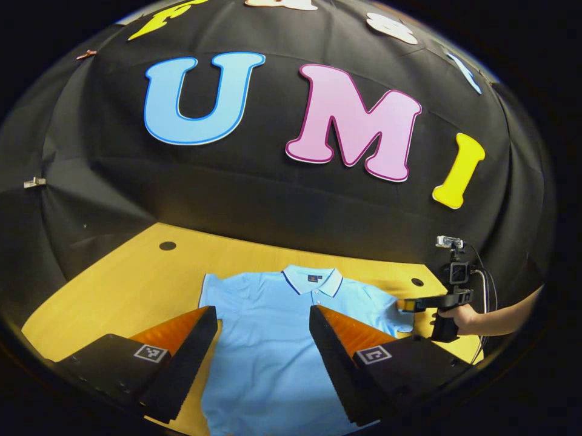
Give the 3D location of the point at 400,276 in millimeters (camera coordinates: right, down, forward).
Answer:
(372, 216, 557)

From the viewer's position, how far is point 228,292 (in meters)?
0.393

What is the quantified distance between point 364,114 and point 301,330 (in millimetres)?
558

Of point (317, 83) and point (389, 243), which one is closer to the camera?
point (317, 83)

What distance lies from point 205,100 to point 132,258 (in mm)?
503

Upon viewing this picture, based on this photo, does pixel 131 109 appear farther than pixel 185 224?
No

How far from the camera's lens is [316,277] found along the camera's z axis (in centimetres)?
50.9

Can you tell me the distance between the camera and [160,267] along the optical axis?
0.398m

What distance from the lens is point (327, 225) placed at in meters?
0.569

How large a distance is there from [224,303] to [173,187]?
395 millimetres

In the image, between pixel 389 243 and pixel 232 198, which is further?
pixel 389 243

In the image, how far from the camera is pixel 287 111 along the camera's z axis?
15.43 inches

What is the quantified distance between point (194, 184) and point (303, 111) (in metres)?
0.357

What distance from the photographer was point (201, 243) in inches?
21.86

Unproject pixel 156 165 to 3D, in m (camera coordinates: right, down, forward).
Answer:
(-0.366, -0.170, 0.433)

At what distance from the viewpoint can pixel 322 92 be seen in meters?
0.371

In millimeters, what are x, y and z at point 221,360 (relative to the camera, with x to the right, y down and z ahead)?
(-100, 255, 214)

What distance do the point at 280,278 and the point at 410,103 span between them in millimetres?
675

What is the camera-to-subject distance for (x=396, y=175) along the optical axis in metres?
0.476

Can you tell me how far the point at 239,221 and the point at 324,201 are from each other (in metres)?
0.259

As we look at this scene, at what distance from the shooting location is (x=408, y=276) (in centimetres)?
55.9
